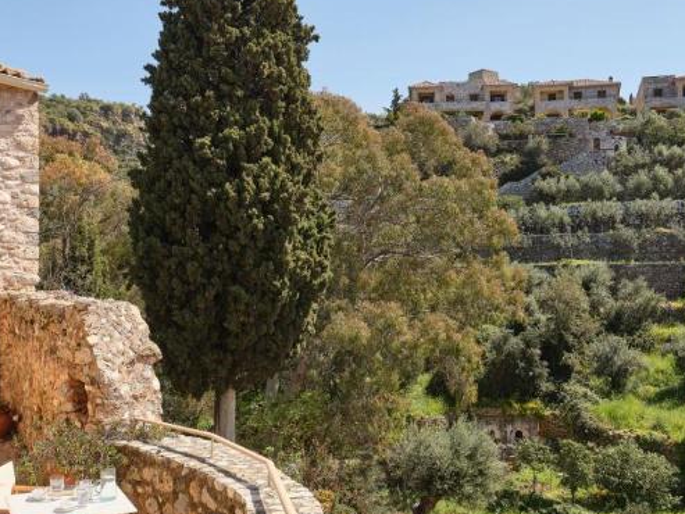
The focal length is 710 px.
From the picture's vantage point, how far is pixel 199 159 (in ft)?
37.9

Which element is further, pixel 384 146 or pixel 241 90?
pixel 384 146

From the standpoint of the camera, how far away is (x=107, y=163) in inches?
1272

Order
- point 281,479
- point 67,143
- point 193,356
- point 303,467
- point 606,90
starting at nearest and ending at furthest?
point 281,479, point 193,356, point 303,467, point 67,143, point 606,90

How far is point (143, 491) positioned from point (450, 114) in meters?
61.3

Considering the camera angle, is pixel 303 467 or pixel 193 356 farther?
pixel 303 467

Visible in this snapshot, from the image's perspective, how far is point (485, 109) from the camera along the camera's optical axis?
6983 cm

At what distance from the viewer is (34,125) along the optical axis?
39.3ft

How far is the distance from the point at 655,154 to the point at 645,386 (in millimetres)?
25309

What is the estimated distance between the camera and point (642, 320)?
90.0 feet

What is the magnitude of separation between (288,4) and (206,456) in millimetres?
8221

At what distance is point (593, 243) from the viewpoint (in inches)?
1384

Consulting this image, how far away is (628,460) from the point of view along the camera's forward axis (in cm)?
1771

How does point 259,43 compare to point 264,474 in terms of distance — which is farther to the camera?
point 259,43

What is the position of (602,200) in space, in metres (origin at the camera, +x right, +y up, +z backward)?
(14.99, 3.26, -39.85)

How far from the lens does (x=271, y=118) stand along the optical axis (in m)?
11.8

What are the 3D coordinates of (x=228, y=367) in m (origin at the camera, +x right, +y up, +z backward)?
(-1.82, -1.78, -11.68)

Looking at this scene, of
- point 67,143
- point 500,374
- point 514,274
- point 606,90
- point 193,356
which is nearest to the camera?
point 193,356

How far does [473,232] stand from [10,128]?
366 inches

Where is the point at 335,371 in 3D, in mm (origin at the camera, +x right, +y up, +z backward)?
(-115, -2397, -14989)

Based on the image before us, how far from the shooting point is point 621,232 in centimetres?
3395

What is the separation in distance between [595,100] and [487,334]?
4993 cm

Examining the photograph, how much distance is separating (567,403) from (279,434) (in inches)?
425
